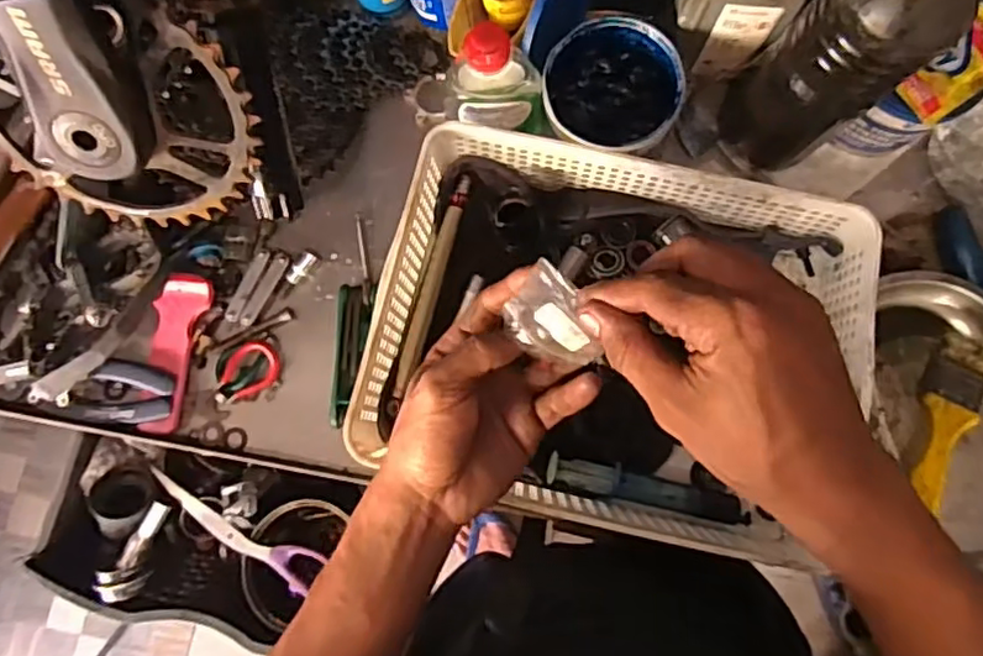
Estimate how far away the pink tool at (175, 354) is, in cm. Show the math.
Edges: (191, 274), (146, 431)
Physical size across the view: about 12.5 cm
Size in the image = sqrt((191 - 146)^2 + (431 - 274)^2) = 163 px
Focal length: about 730 px
Distance = focal length * physical size / size in the image = 730 * 12.5 / 163 = 56.0 cm
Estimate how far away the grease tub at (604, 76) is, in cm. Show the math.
Edges: (542, 84), (686, 84)
Physical size across the view: about 10.9 cm
Size in the image = 686 - 542 = 144 px
Distance = focal length * physical size / size in the image = 730 * 10.9 / 144 = 55.3 cm
